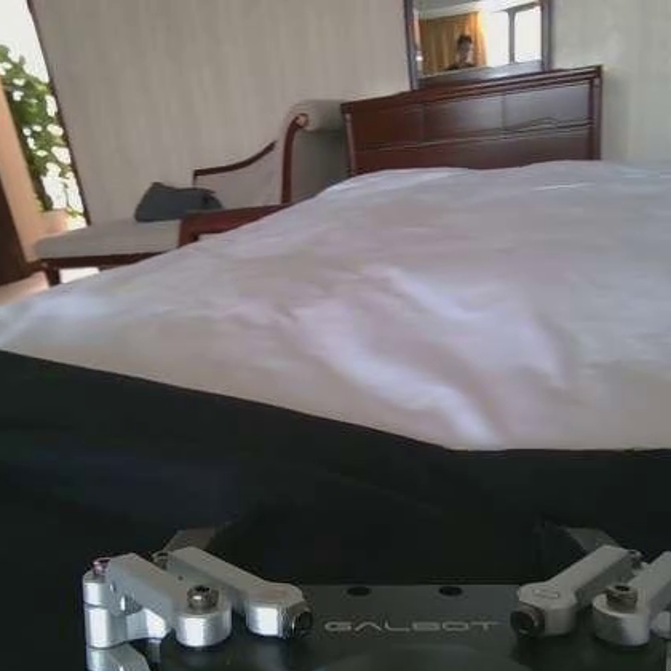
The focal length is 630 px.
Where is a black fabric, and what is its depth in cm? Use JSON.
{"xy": [165, 203], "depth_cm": 358.6}
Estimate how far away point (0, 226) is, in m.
4.412
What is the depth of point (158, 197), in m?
3.602
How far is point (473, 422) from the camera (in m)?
0.303
